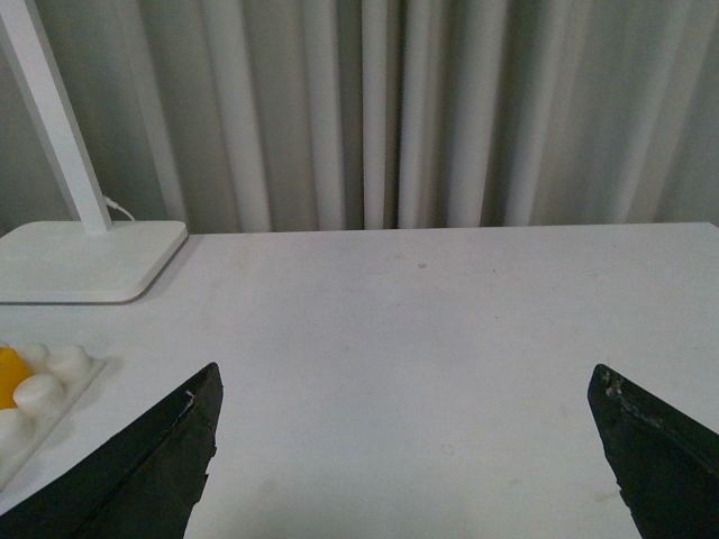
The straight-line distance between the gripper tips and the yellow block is 32cm.
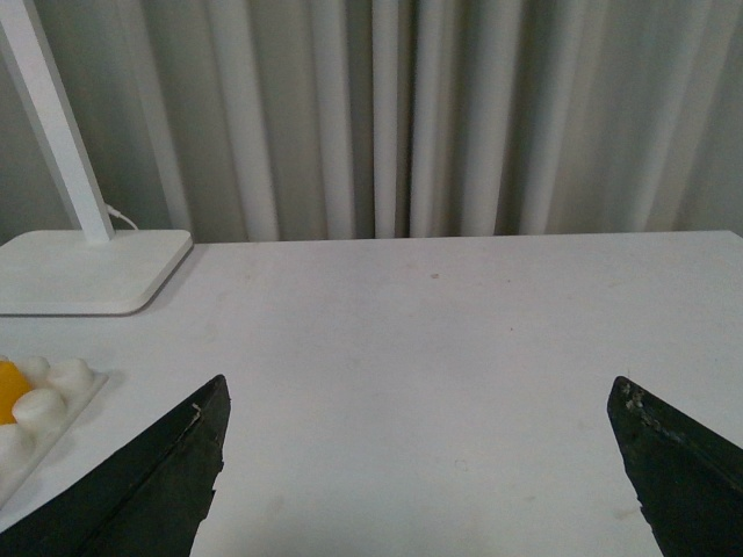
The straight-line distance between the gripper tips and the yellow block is 32cm.
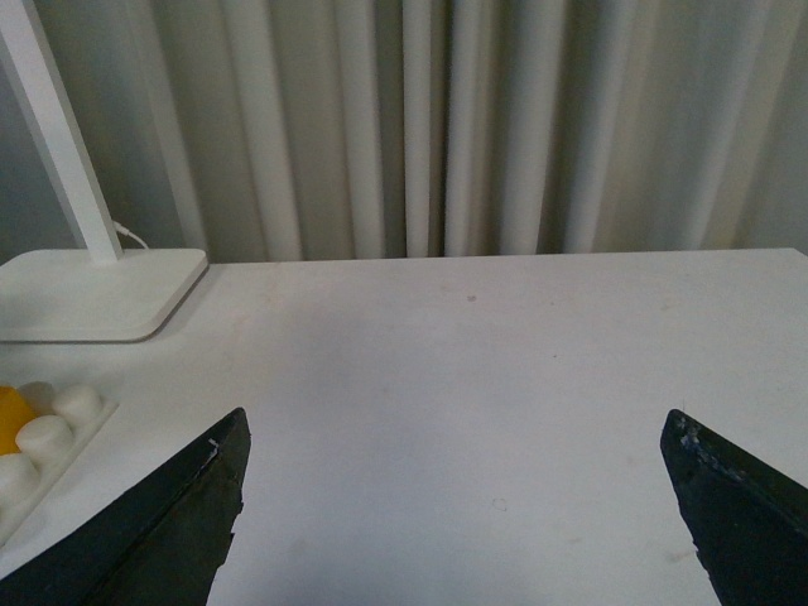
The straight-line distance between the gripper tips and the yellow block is 32cm.
